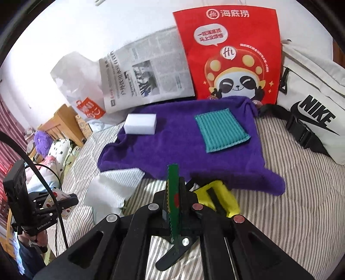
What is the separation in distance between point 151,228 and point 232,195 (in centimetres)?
15.3

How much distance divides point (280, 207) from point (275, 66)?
29.3 cm

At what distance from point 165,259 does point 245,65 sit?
1.326 ft

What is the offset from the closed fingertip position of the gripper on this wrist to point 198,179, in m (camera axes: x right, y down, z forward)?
(0.035, 0.014, 0.070)

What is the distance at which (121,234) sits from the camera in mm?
62

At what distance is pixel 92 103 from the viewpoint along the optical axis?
34.5 cm

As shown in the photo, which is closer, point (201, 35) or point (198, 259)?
point (198, 259)

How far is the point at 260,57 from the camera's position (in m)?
0.20

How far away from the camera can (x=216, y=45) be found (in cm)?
22.0

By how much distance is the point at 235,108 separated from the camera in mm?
304

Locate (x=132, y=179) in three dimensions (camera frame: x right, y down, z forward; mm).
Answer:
(-81, 62, 239)

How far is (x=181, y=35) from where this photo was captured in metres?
0.22

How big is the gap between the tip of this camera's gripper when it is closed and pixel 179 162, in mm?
139

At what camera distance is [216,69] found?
26.5cm

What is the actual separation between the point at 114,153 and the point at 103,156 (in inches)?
1.16

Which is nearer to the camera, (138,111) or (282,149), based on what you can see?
(282,149)

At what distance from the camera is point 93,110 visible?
368mm

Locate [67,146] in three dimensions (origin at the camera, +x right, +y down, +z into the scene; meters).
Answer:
(-0.996, 0.003, 0.932)

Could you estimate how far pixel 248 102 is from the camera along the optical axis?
0.27m

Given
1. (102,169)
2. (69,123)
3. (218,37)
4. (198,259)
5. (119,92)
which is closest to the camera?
(198,259)

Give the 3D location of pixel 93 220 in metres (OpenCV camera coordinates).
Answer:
(-0.189, 0.172, 0.229)

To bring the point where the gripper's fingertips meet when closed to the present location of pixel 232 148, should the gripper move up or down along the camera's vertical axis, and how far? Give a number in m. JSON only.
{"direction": "up", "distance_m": 0.032}

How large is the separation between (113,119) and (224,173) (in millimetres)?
401

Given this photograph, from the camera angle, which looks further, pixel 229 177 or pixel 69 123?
pixel 69 123

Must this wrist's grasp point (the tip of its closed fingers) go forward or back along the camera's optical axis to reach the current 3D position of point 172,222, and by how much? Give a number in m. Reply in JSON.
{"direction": "back", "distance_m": 0.059}

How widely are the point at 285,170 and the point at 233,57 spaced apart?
0.853ft

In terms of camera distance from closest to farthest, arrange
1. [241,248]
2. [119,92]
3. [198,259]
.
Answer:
1. [241,248]
2. [198,259]
3. [119,92]
